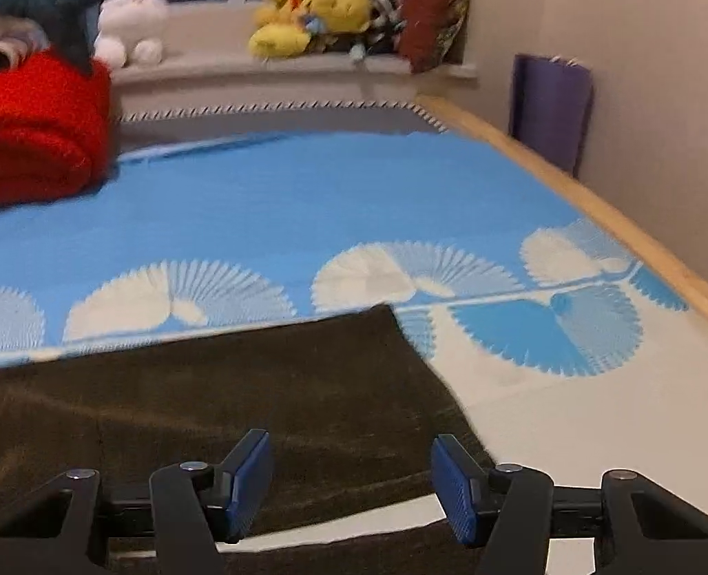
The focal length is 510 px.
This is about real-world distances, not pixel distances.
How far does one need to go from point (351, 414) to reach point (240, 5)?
6.343 ft

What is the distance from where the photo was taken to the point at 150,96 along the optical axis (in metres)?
1.224

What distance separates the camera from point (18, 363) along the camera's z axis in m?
0.471

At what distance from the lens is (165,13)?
121.2cm

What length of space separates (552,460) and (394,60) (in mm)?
1240

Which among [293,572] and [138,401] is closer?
[293,572]

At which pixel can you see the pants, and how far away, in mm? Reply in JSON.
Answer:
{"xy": [151, 412], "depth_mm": 428}

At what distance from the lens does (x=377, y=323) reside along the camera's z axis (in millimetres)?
560

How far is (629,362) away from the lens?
0.510 m

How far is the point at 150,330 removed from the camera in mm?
531

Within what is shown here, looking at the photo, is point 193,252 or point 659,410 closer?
point 659,410

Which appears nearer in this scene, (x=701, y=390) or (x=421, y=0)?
(x=701, y=390)

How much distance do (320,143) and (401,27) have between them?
59.5cm

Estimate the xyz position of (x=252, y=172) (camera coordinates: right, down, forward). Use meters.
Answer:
(-0.186, -0.213, 0.926)

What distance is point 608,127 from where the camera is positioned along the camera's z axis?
3.810 feet

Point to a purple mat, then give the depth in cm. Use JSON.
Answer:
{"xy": [551, 109], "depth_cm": 120.1}

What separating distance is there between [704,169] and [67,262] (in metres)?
1.193

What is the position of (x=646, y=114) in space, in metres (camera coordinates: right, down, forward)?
(0.685, -0.421, 1.036)

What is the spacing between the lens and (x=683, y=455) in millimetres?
395
